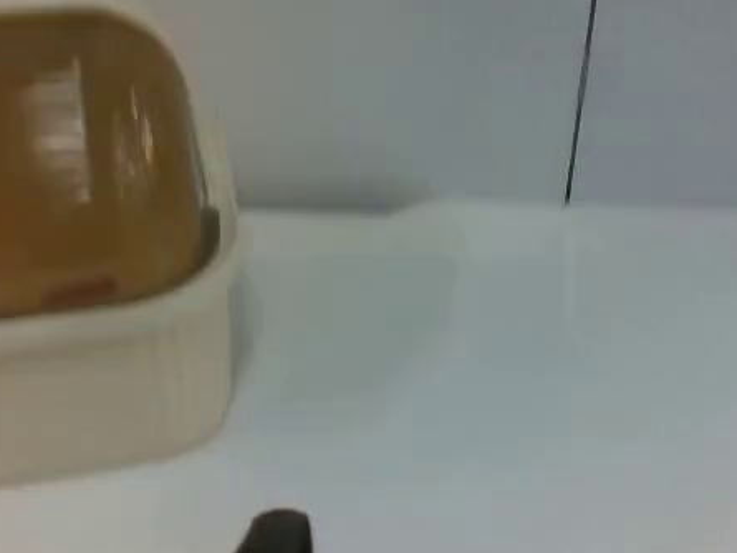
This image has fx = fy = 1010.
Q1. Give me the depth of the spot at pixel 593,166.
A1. I'd estimate 83.2 centimetres.

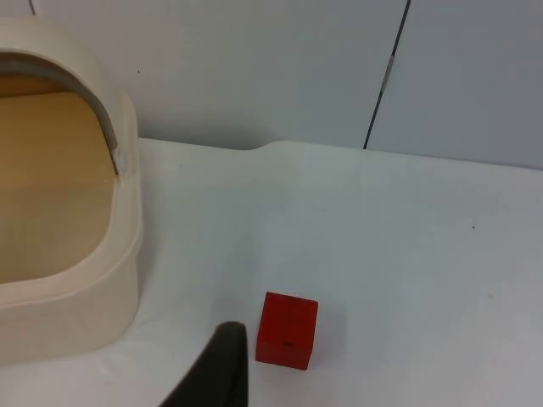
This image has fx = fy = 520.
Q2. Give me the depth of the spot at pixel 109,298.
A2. I'd estimate 42.5 centimetres.

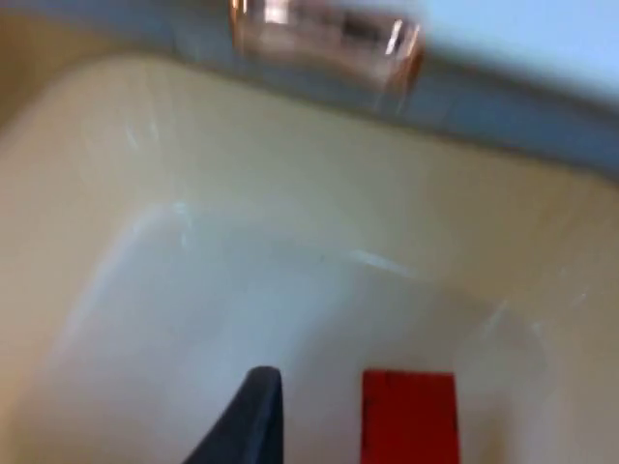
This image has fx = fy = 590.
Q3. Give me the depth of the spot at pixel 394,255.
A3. I'd estimate 39.0 centimetres.

